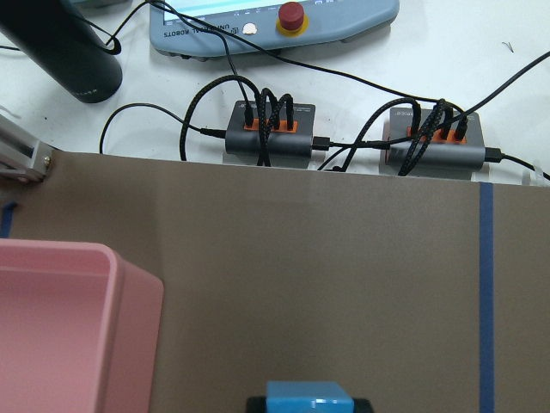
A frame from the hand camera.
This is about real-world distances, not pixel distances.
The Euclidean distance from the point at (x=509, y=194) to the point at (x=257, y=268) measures 20.8cm.
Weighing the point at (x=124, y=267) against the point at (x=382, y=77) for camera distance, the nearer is the point at (x=124, y=267).
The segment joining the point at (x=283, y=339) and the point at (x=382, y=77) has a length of 32.7cm.
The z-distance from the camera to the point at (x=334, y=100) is 46.7cm.
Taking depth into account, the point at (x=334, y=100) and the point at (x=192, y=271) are 26.8cm apart.
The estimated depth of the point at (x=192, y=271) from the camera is 32.0cm.
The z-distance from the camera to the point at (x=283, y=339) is 30.0cm.
